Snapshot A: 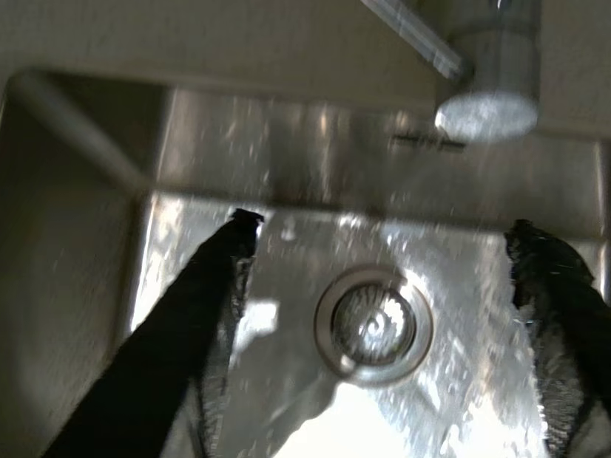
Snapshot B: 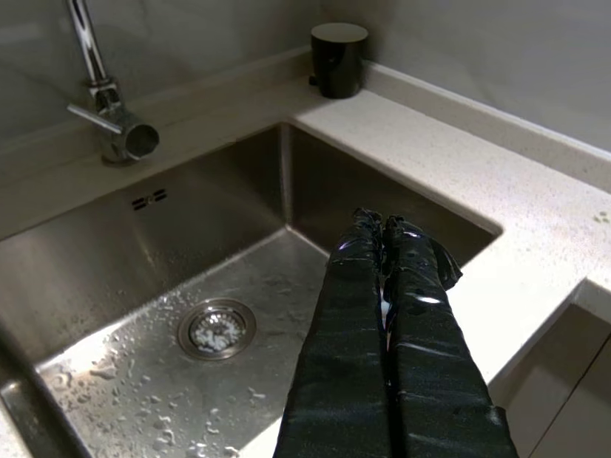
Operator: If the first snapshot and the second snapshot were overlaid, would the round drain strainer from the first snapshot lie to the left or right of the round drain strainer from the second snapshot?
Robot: right
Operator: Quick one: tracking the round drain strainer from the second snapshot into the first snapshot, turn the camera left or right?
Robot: right
